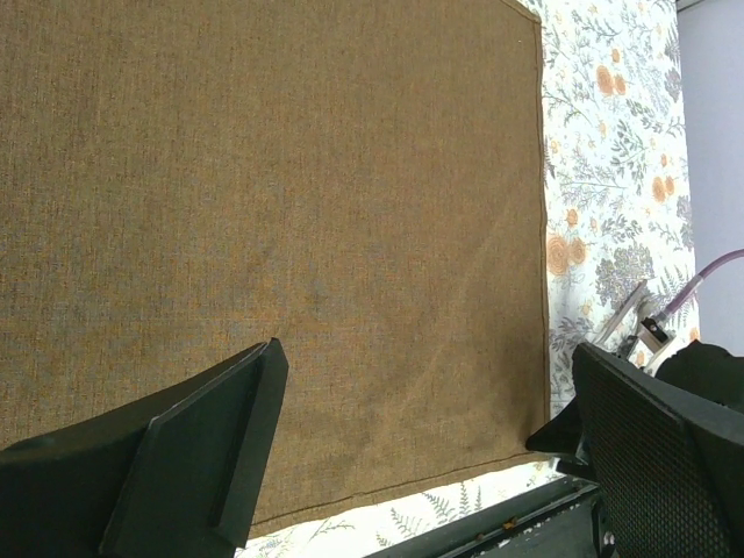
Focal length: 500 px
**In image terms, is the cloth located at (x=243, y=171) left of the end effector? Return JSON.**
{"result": true}

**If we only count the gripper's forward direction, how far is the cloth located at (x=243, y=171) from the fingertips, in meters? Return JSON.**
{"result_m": 0.181}

